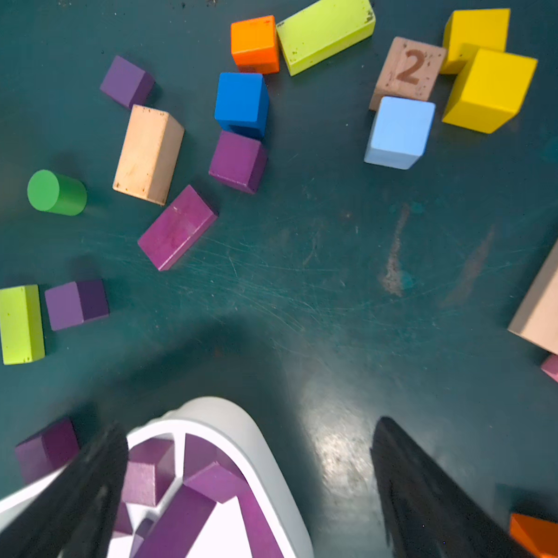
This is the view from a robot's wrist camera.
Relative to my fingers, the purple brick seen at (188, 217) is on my left.
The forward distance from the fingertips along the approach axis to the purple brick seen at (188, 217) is 16 centimeters.
